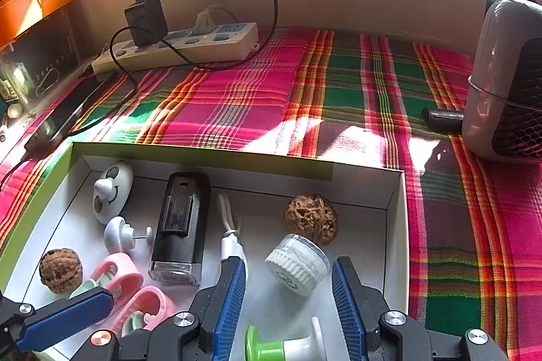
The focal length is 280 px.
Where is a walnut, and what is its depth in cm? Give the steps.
Location: (309, 214)
Edge pixels: (287, 207), (337, 226)
Size in the image = √((337 - 287)² + (226 - 207)²) = 53 px
Actual size ≈ 2.7 cm
Depth = focal length × actual size / size in the image = 280 × 2.7 / 53 = 14.3 cm
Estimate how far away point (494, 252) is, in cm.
14.2
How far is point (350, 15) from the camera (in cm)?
34.0
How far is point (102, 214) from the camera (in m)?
0.161
